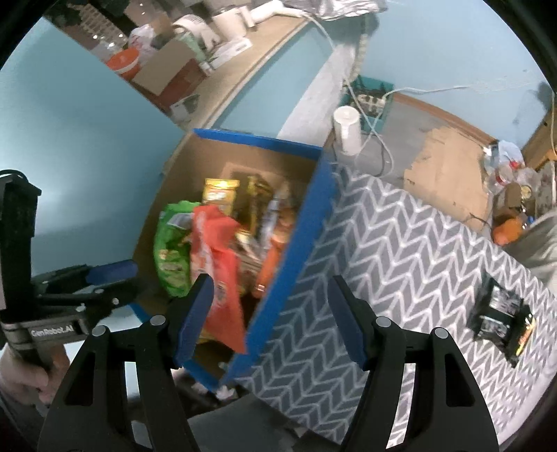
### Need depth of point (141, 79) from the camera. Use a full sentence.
The picture puts point (141, 79) at a depth of 34.4 centimeters.

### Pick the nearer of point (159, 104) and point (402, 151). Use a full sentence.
Between point (402, 151) and point (159, 104), the nearer to the camera turns out to be point (159, 104).

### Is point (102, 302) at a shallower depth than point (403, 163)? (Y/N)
Y

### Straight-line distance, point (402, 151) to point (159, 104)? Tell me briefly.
Straight-line distance, point (402, 151) to point (159, 104): 111.3 centimeters.

